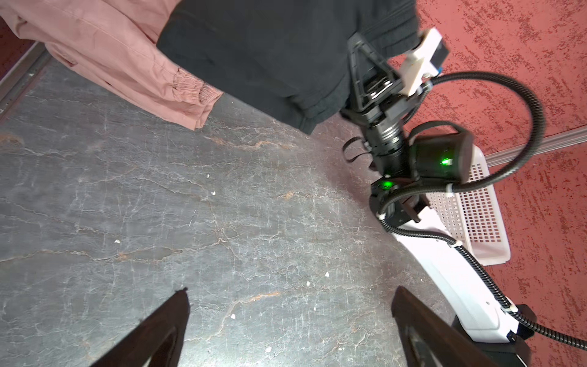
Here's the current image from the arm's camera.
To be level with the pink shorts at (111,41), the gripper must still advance 0.271 m.
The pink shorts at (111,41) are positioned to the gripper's left.
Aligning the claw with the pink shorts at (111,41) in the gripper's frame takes 0.240 m left and 0.122 m up.
